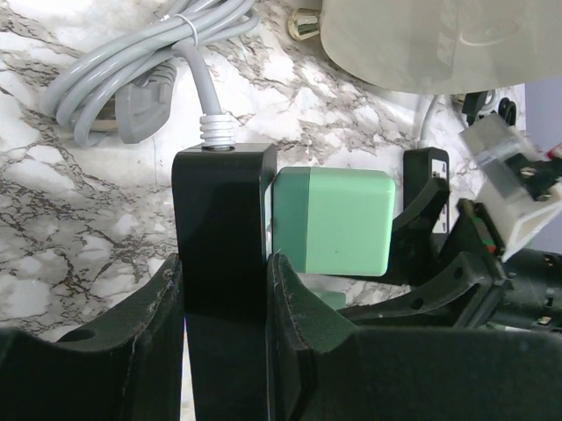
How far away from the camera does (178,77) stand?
264 mm

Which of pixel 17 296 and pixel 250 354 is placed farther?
pixel 17 296

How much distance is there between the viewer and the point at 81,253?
0.712ft

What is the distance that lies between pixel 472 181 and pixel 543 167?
1.316 ft

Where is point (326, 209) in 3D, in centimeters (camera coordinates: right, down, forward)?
(1.7, 0.0, 14.8)

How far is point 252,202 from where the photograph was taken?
127 millimetres

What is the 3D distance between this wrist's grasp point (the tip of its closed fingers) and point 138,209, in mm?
122

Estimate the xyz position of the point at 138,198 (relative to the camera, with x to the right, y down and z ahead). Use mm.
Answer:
(-94, -8, 242)

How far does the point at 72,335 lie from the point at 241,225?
0.222ft

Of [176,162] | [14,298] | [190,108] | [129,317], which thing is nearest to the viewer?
[129,317]

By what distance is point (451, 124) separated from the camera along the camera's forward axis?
54.3cm

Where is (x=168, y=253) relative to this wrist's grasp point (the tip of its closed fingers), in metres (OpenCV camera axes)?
(-0.058, 0.009, 0.108)

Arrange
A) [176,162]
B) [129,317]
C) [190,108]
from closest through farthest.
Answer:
[129,317]
[176,162]
[190,108]

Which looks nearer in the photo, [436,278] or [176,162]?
[176,162]

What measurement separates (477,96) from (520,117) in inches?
11.21

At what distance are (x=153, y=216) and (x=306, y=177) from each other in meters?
0.14

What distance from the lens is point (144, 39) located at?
20.0 cm

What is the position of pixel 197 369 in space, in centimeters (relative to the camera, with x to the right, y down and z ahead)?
(-3.3, 6.2, 14.4)

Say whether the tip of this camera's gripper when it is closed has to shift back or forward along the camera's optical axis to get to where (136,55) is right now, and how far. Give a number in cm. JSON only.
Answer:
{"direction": "forward", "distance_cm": 4.9}

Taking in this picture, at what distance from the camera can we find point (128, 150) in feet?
0.78

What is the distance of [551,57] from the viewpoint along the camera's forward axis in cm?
32.2

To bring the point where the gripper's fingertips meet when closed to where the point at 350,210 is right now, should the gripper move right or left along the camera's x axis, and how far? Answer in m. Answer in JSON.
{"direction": "right", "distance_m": 0.046}

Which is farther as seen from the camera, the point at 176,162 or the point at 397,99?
the point at 397,99

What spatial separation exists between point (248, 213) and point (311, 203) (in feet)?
0.10

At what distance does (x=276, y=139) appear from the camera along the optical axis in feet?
1.07

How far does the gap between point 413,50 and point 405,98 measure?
15.0 centimetres

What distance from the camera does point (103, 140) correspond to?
228mm
